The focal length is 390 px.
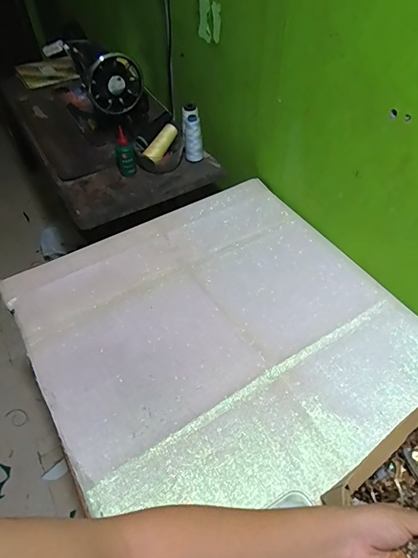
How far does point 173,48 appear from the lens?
107.5 centimetres

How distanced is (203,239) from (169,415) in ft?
1.228

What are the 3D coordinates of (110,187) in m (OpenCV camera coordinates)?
(-0.246, -0.229, 0.978)

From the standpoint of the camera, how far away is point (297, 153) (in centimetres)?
81.0

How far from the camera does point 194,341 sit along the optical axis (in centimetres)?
66.9

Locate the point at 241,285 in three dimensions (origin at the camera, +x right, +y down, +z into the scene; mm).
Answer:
(63, 12, 748)

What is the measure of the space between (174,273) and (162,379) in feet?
0.741

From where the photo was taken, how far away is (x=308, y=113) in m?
0.726

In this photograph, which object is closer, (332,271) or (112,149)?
(332,271)

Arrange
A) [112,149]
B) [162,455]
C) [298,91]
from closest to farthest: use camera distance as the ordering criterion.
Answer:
[162,455] → [298,91] → [112,149]

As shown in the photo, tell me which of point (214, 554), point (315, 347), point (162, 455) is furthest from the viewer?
point (315, 347)

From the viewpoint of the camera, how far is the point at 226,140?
3.386 feet

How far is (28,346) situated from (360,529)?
0.562 metres

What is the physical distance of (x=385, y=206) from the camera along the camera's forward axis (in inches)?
26.09

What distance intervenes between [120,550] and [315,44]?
2.424 ft

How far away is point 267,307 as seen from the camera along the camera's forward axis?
71.3cm

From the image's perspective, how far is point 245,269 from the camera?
77.7 cm

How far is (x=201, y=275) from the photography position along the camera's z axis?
0.766m

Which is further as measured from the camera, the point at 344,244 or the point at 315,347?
the point at 344,244

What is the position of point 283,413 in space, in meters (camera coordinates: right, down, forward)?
(0.111, 0.201, 0.581)

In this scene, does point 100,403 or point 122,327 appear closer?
point 100,403

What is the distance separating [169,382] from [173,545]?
0.313 metres

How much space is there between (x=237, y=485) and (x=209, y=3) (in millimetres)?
968
